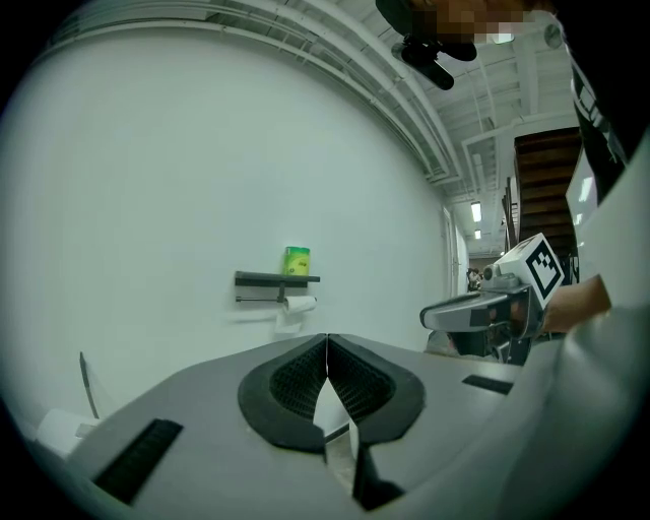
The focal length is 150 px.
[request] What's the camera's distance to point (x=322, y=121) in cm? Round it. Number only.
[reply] 74
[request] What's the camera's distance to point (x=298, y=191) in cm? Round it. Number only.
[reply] 63
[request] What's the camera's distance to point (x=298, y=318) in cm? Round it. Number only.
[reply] 56
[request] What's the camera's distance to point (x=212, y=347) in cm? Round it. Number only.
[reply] 40
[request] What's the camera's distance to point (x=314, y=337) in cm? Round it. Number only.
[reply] 10
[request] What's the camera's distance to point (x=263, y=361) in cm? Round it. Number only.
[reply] 6
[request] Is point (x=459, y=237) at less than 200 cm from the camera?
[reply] No.
